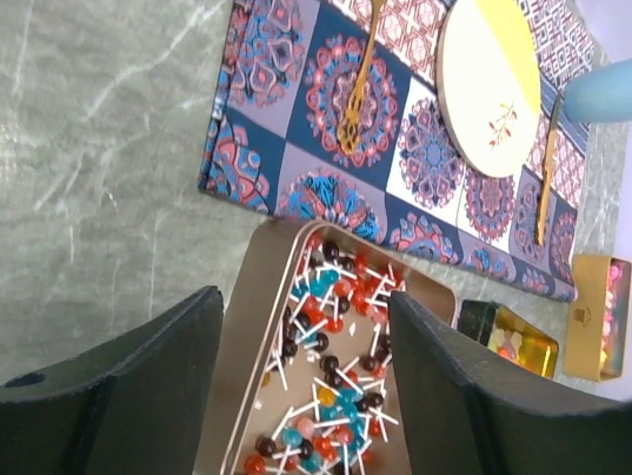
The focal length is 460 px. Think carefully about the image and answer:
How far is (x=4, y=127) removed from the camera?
236 mm

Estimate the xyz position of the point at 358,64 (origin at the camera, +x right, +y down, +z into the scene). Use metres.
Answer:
(0.036, -0.146, 0.389)

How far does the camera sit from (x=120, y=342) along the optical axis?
0.322 feet

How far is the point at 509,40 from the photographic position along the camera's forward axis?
53.1 centimetres

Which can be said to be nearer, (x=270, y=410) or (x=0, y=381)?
(x=0, y=381)

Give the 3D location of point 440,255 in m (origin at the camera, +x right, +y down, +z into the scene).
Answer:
(0.123, 0.017, 0.451)

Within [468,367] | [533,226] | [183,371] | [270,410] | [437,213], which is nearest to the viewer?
[468,367]

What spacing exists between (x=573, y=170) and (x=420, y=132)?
371 millimetres

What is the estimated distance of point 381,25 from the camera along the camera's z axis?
40.7 cm

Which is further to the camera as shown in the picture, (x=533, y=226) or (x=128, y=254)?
(x=533, y=226)

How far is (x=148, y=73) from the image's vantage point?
0.282m

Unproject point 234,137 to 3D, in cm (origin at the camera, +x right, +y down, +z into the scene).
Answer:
(-5.4, -6.7, 31.2)

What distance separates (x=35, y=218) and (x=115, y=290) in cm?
5.9

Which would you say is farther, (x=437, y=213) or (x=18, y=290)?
(x=437, y=213)

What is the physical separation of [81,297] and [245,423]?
0.389 ft

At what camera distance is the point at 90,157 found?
263mm

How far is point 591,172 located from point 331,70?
0.564m

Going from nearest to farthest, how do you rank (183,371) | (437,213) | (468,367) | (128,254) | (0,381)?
(468,367)
(183,371)
(0,381)
(128,254)
(437,213)

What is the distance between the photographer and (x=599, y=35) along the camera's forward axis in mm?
745

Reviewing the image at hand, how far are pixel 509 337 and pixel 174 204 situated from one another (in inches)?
17.59

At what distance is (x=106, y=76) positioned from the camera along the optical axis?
0.873 ft

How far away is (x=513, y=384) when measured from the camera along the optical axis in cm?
7.4

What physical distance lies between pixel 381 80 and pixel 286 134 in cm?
11.9
